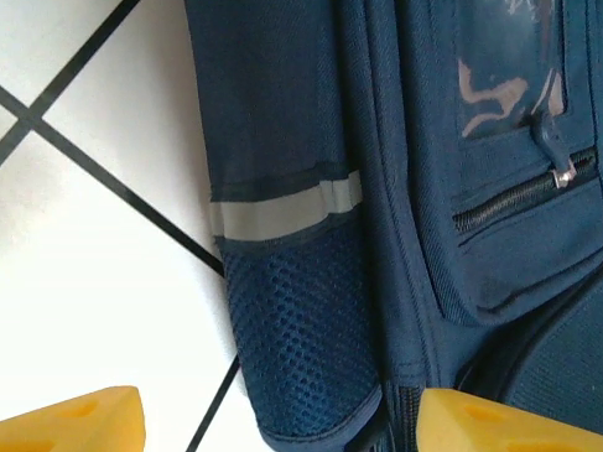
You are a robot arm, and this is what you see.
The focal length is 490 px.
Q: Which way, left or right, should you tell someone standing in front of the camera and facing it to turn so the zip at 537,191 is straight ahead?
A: left
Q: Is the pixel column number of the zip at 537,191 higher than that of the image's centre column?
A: yes
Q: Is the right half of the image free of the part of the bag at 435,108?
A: no
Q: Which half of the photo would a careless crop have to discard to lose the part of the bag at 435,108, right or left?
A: right
